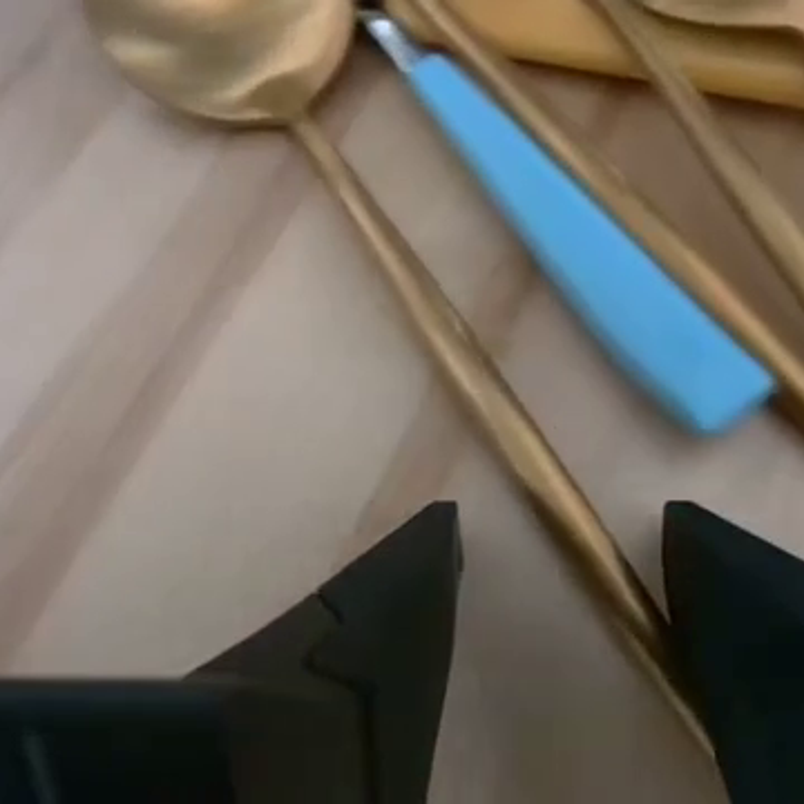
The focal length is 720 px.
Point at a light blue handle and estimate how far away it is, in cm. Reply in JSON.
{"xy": [657, 333], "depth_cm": 10.8}
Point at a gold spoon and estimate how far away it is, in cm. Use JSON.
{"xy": [237, 59], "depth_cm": 12.8}
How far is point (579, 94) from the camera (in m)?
0.138
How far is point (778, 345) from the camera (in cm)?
11.1
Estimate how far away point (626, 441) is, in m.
0.113
